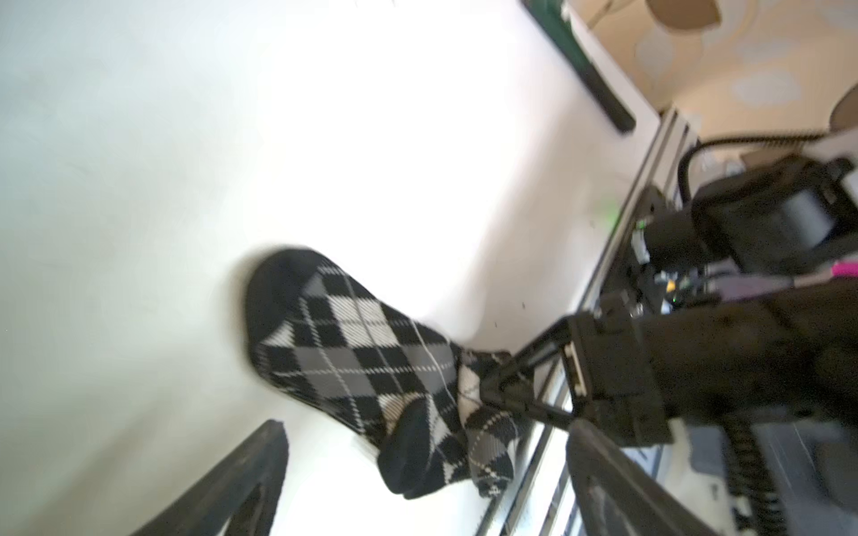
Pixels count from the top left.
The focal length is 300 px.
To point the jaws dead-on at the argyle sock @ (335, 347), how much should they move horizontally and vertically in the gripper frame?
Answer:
It's 0.06 m to the left and 0.04 m down.
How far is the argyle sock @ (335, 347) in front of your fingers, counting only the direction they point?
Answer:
Approx. 0.09 m.
